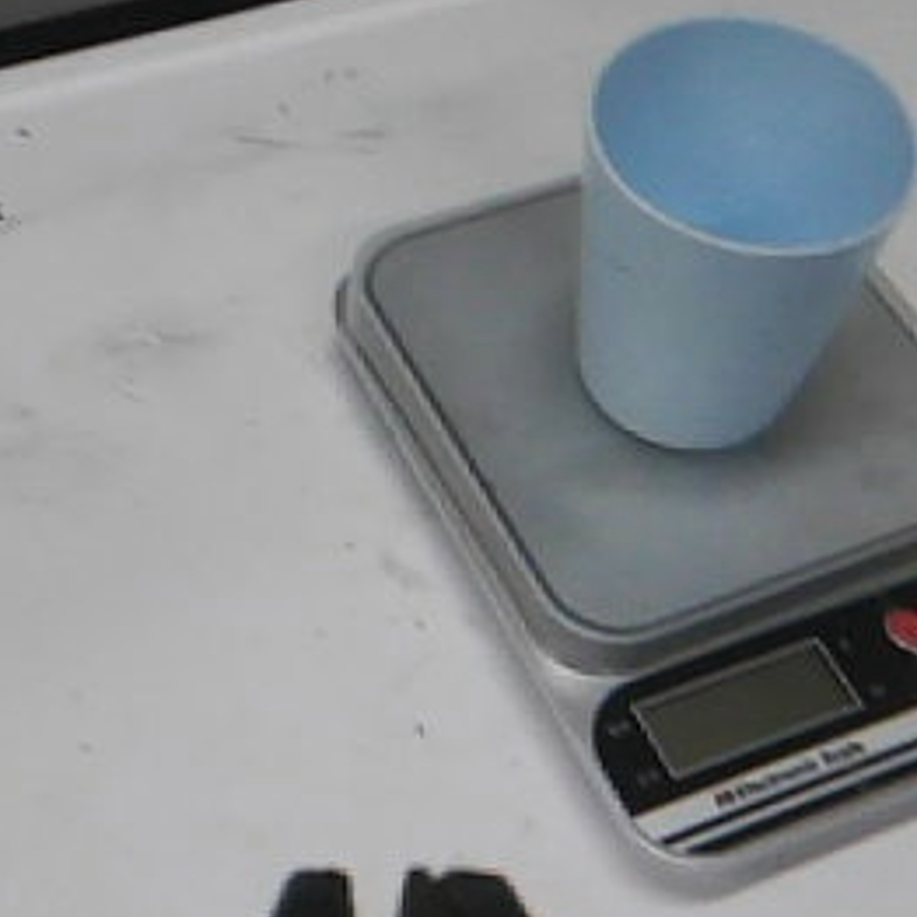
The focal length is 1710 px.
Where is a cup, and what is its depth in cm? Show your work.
Location: (750, 155)
Opposite edges: (739, 441), (754, 18)
Span in pixels = √((754 − 739)² + (441 − 18)²) = 423 px
Actual span ≈ 10.0 cm
Distance from the camera = focal length × actual span ÷ span in pixels = 1710 × 10.0 ÷ 423 = 40.4 cm
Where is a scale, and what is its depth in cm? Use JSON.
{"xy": [789, 638], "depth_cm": 42.9}
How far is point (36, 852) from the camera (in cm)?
40.5
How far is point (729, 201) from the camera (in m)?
0.429
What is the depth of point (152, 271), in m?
0.514
